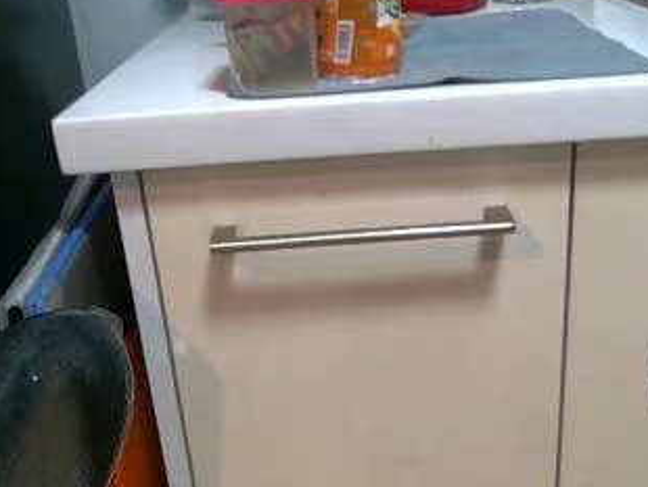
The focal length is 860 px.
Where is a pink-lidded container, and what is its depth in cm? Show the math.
Location: (268, 7)
Edges: (227, 33), (315, 31)
Apparent size = sqrt((315 - 227)^2 + (33 - 31)^2) = 88 px
True size: about 5.6 cm
Depth = focal length * true size / apparent size = 860 * 5.6 / 88 = 54.7 cm
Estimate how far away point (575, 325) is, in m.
0.61
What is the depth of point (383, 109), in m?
0.54
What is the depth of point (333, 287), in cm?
59.9
